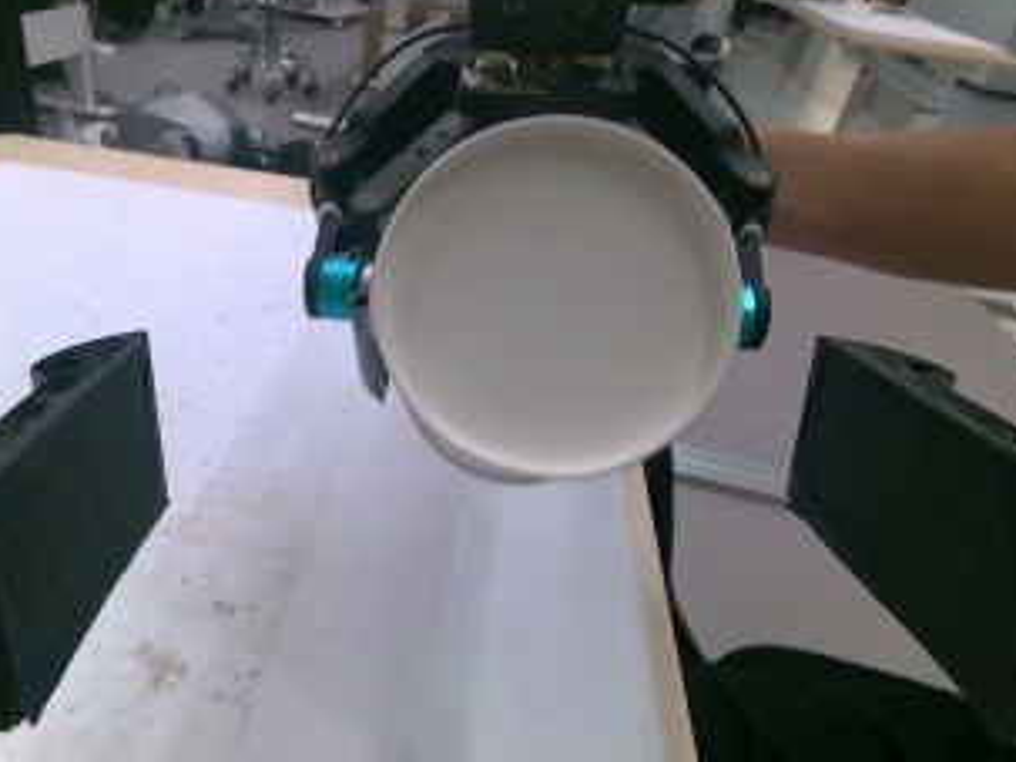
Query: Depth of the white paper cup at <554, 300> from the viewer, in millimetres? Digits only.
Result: 139
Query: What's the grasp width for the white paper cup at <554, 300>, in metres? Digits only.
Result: 0.069
